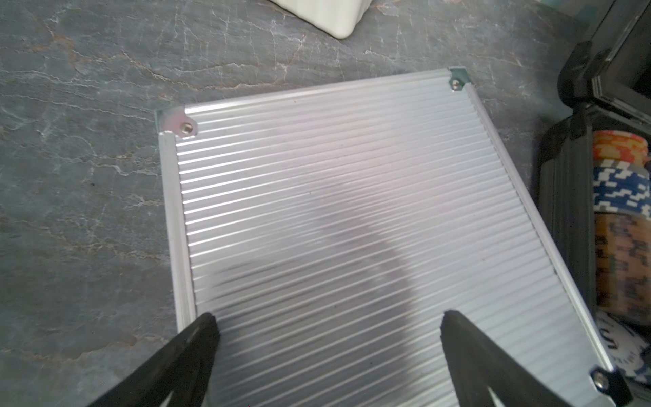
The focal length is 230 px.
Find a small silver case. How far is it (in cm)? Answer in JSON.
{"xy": [351, 211], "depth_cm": 12.6}
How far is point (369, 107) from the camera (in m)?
0.147
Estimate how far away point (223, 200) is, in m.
0.116
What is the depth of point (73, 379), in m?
0.135
